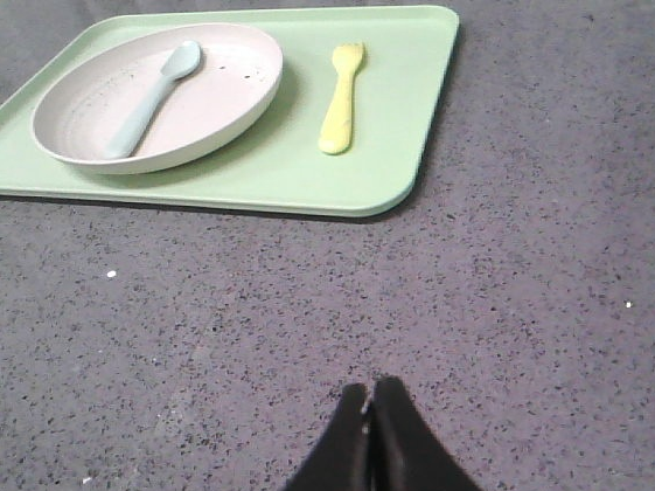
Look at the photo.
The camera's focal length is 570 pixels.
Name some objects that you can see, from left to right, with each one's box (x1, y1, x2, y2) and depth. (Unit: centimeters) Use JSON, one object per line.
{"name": "white plate", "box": [33, 23, 283, 174], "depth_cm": 48.5}
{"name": "light blue spoon", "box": [104, 41, 201, 159], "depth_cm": 50.2}
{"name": "yellow spoon", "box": [319, 43, 364, 154], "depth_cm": 40.9}

